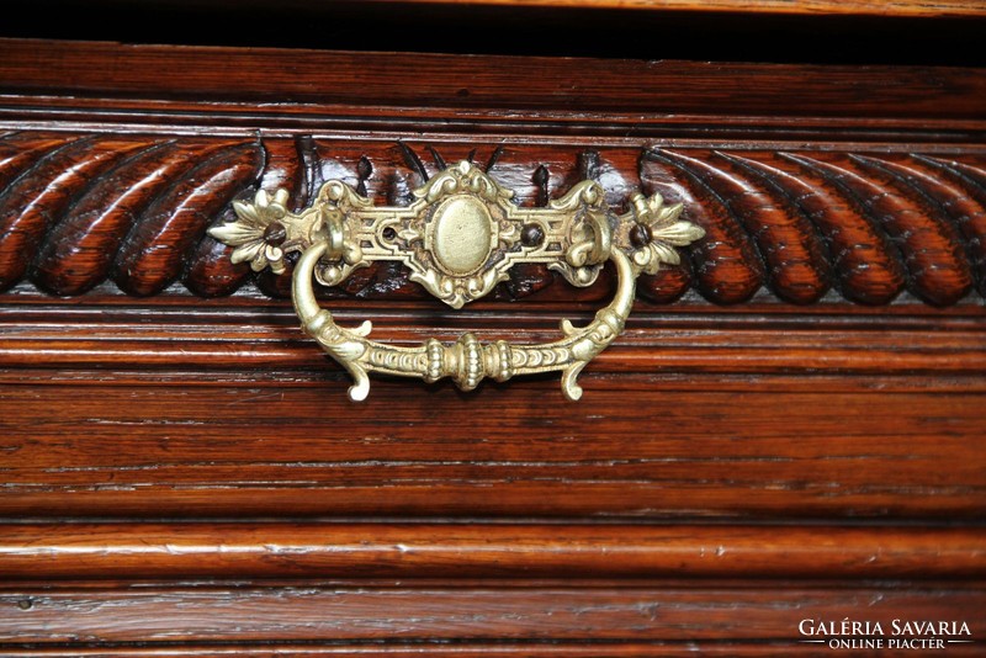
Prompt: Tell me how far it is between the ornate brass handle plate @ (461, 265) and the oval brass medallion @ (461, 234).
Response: 0.9 cm

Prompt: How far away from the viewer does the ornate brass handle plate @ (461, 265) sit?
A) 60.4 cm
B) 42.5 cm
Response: B

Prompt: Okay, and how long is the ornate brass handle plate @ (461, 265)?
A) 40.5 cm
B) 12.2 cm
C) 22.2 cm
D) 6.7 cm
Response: B

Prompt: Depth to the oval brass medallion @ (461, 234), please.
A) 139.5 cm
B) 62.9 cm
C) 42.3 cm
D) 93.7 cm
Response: C

